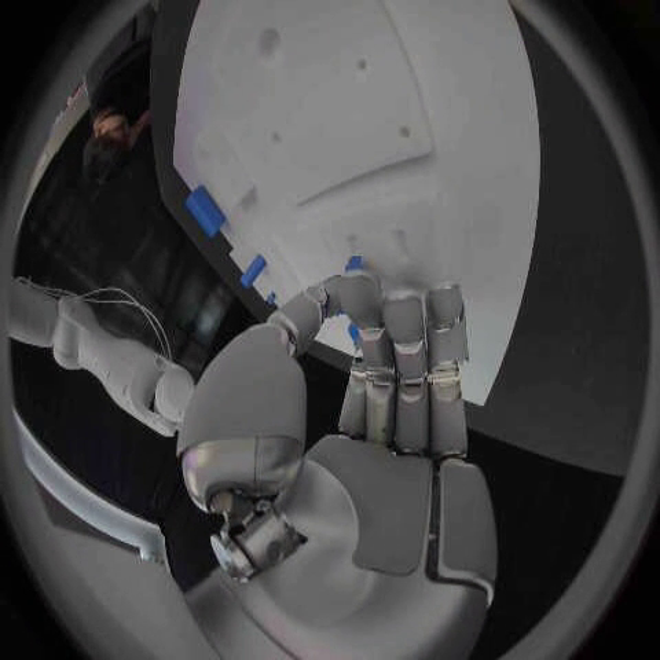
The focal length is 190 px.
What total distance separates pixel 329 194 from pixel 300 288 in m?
0.135

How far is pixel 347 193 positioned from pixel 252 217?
5.41 inches

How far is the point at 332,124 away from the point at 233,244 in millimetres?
269

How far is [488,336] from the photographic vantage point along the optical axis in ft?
0.380

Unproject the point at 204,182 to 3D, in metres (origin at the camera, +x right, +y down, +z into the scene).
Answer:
(-0.177, -0.164, 0.186)

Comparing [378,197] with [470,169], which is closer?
[470,169]

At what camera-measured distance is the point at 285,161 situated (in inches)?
4.19

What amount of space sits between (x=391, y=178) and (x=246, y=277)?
0.619 feet

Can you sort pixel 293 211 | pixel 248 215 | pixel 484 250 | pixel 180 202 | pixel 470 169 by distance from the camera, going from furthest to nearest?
pixel 180 202
pixel 248 215
pixel 293 211
pixel 484 250
pixel 470 169

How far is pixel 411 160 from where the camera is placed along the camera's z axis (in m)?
0.074

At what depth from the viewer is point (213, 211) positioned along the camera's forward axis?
0.208 meters

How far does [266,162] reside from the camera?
0.122 meters

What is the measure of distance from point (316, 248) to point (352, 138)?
92mm

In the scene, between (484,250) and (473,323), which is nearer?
(484,250)

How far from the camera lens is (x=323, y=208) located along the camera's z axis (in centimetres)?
13.0

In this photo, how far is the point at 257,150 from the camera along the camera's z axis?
11.5cm

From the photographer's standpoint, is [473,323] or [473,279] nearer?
[473,279]

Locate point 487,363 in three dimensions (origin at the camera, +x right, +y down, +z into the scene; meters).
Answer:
(0.145, 0.025, 0.135)

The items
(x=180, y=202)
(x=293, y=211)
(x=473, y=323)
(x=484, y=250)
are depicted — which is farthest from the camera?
(x=180, y=202)

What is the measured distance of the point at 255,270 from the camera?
21.6 centimetres

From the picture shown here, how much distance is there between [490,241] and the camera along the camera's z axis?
0.244 ft

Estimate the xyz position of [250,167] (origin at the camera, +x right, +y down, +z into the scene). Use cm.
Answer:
(-7.4, -11.9, 13.2)

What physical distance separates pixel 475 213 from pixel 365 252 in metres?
0.077
